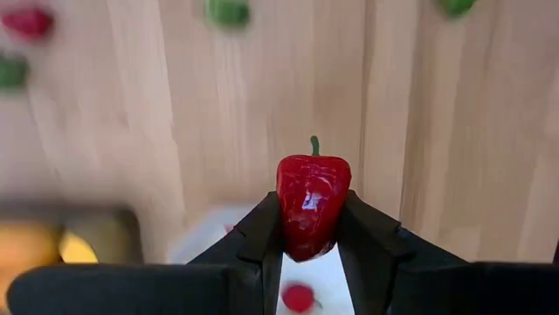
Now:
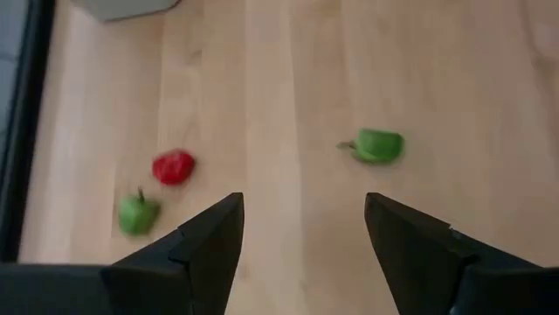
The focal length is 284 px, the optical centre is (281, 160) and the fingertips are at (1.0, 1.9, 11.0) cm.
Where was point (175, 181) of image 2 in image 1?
[33, 31]
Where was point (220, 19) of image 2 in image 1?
out of view
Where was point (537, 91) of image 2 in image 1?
out of view
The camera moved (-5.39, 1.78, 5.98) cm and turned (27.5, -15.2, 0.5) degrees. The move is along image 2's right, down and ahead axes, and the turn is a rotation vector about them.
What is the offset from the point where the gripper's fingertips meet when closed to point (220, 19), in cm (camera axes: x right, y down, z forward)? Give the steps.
In image 1: out of view, so can't triangulate
Depth ≈ 29.6 cm
Right of the camera = (x − centre x) × depth ÷ focal length = (220 − 281) × 29.6 ÷ 284 = -6.4 cm
Down from the camera = (y − centre y) × depth ÷ focal length = (19 − 160) × 29.6 ÷ 284 = -14.7 cm
Offset = (right, down, depth) − fingertips = (-6.4, -14.7, 29.6) − (1.0, 1.9, 11.0) = (-7.4, -16.6, 18.6) cm
Between the fingers? no
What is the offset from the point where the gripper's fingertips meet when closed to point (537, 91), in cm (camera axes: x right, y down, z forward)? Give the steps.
In image 1: out of view, so can't triangulate
Depth ≈ 21.1 cm
Right of the camera ≈ 19.3 cm
Down from the camera ≈ -5.2 cm
Offset = (right, down, depth) − fingertips = (19.3, -5.2, 21.1) − (1.0, 1.9, 11.0) = (18.3, -7.1, 10.1) cm
Between the fingers? no
